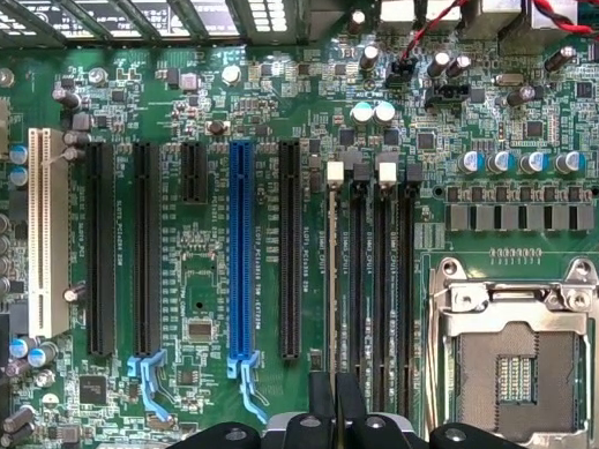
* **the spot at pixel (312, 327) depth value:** 0.196 m
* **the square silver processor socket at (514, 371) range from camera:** 0.192 m
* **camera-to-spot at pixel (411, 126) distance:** 0.193 m
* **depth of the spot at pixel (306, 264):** 0.196 m
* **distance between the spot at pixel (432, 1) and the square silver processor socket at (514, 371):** 0.156 m
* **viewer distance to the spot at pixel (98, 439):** 0.200 m
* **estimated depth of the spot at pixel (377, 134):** 0.194 m
